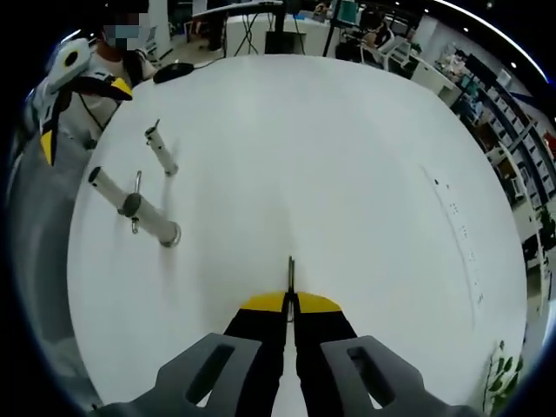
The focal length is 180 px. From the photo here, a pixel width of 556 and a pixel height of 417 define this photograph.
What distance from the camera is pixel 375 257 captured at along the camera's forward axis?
0.539 feet

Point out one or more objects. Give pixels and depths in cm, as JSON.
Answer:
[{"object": "loose cotter pin", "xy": [290, 274], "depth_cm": 14.8}]

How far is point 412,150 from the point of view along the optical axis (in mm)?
249

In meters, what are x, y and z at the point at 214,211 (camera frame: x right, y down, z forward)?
(-0.069, -0.001, 0.166)

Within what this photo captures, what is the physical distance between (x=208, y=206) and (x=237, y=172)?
4.8 centimetres

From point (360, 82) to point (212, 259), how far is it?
0.48 meters

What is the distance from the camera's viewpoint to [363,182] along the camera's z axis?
0.661ft

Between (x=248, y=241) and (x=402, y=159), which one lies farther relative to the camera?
(x=402, y=159)

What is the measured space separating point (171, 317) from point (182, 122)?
25.2 centimetres

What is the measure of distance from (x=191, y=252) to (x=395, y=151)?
0.978 feet

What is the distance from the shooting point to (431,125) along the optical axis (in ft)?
1.05

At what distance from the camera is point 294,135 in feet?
0.73

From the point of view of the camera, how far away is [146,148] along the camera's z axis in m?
0.19

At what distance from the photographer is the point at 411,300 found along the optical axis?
0.15 metres

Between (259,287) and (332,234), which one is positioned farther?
(332,234)

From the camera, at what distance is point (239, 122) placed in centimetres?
22.3

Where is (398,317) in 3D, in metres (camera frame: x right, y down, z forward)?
(0.112, 0.106, 0.139)

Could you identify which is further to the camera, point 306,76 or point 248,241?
point 306,76
